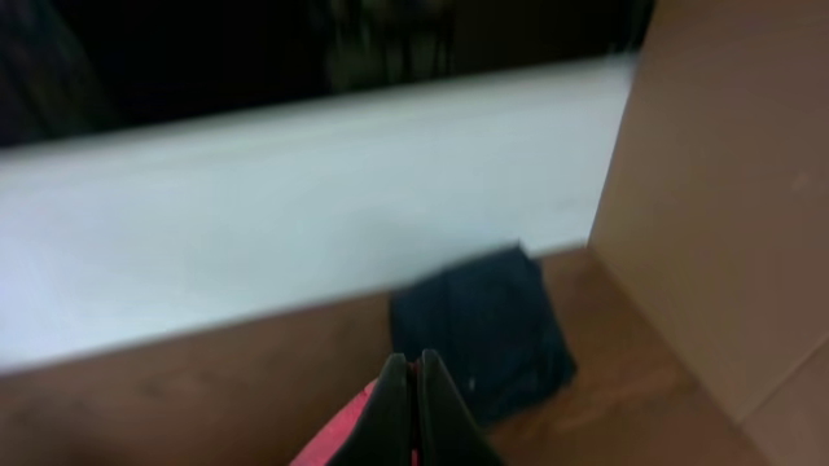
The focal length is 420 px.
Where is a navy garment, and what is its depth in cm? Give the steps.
Location: (473, 315)
Opposite edges: (452, 268), (506, 415)
Size in pixels = sqrt((506 - 452)^2 + (415 - 268)^2) = 157 px
True size ≈ 25.1 cm
Depth = focal length * true size / size in pixels = 420 * 25.1 / 157 = 67.1 cm
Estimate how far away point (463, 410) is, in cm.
6.6
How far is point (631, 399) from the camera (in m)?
0.656
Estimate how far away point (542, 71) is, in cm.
65.9
